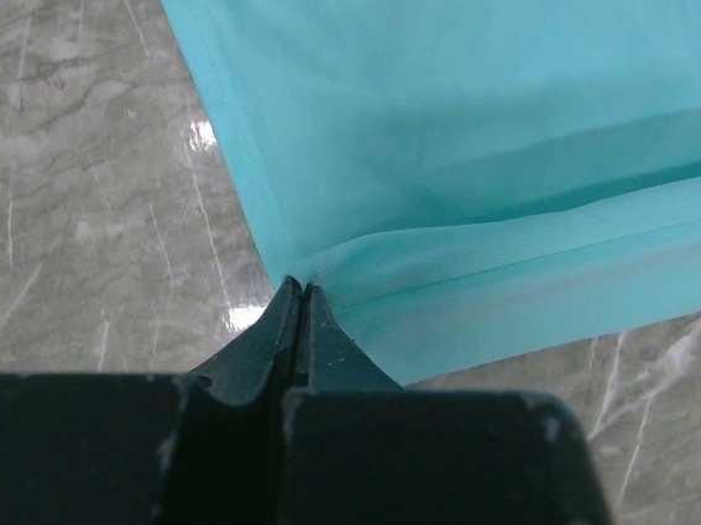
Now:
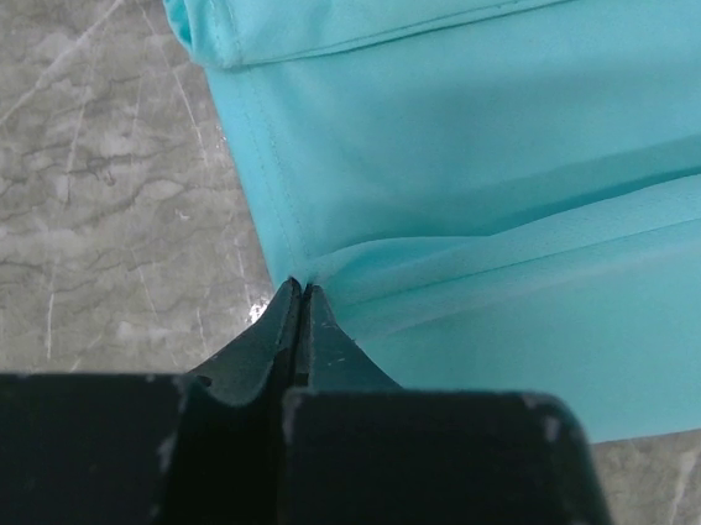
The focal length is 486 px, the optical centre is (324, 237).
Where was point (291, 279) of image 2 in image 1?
on the gripper
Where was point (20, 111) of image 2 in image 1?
out of view
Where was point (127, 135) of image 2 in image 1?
[74, 39]
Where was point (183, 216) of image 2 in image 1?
[131, 113]
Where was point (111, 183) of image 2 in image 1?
[62, 87]
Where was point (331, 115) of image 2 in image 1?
[259, 6]
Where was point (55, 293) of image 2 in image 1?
[13, 199]
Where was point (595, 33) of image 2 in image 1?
out of view
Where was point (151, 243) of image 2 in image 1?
[103, 142]
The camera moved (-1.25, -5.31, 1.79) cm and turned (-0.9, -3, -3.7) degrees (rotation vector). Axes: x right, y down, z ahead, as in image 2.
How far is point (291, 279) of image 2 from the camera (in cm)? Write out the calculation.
Same point in image 1: it moves with the camera, so can't triangulate
Depth ≈ 15.0 cm
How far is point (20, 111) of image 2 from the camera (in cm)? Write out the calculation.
Same point in image 1: out of view, so can't triangulate
Depth ≈ 19.0 cm
